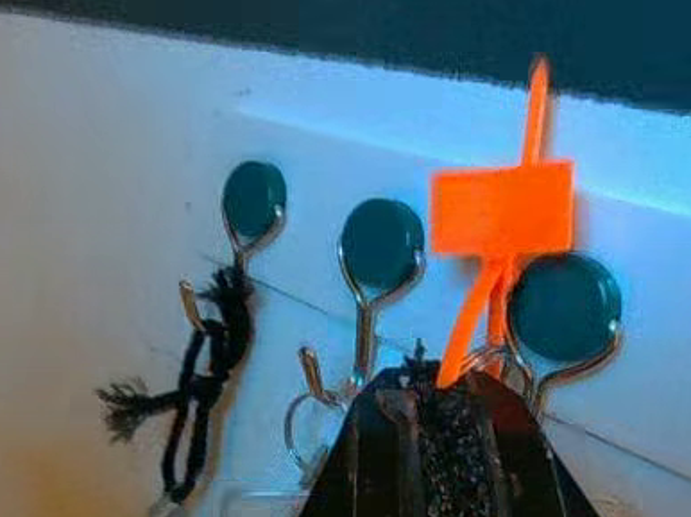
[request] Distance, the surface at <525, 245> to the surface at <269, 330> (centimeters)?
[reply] 7.4
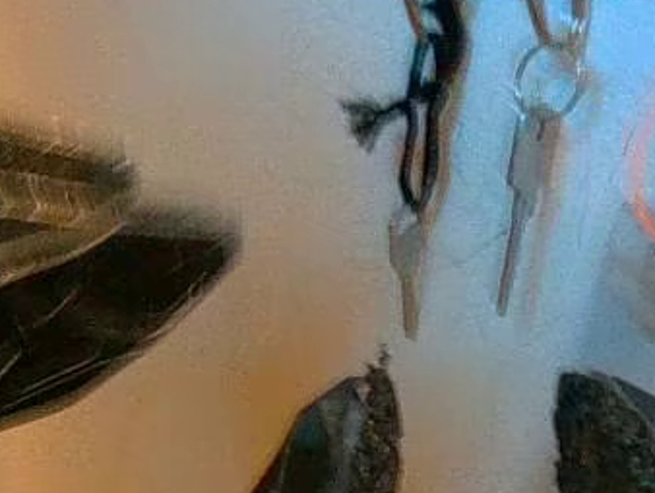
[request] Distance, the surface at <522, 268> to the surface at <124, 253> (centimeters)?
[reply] 11.1
